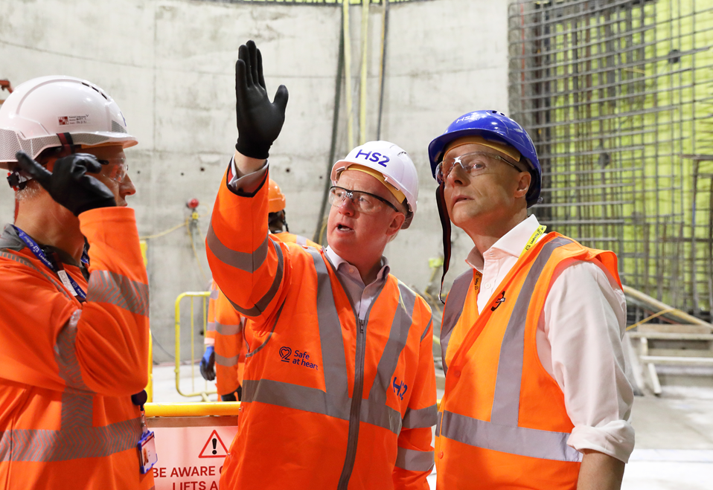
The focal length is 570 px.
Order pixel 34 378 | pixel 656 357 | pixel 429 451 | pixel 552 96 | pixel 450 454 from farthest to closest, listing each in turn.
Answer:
pixel 552 96 → pixel 656 357 → pixel 429 451 → pixel 450 454 → pixel 34 378

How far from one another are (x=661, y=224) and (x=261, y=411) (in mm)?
10363

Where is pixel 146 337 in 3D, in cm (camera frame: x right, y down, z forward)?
(-57, 25, 156)

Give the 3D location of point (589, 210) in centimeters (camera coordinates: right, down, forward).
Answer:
(447, -66, 1096)

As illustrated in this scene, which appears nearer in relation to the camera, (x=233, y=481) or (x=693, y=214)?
(x=233, y=481)

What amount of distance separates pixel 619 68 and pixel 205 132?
8297mm

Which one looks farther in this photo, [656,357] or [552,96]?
[552,96]

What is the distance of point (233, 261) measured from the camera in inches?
70.0

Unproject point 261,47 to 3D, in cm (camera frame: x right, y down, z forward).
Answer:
(-207, -430, 1265)

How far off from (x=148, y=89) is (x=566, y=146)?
858 centimetres

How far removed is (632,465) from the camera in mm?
6018

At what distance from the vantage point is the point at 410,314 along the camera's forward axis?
7.87 ft

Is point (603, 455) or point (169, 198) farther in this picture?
point (169, 198)

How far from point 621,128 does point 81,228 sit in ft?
36.4

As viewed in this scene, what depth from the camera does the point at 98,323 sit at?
55.9 inches

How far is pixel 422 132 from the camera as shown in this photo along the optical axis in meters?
12.1

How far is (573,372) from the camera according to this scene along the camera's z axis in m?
1.59

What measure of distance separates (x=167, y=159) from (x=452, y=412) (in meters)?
11.3

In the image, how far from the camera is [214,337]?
505cm

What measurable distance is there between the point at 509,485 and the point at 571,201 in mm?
10203

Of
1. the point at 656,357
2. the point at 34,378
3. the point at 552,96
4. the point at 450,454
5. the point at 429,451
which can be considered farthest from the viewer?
the point at 552,96

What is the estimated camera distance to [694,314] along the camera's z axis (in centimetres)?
1034

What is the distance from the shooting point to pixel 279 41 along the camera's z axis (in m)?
12.7
